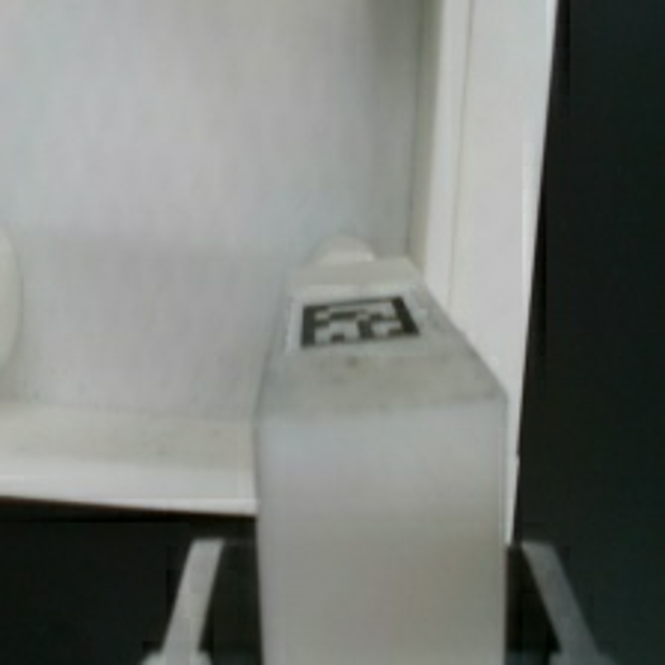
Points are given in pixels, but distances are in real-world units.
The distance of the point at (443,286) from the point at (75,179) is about 108 millimeters.
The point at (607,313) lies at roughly 152 millimeters from the camera.
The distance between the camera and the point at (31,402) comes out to 146 millimeters.
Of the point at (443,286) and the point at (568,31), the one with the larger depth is the point at (568,31).
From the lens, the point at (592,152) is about 145 millimeters away.
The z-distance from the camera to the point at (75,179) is 139 millimeters.
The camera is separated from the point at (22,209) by 139 millimeters.
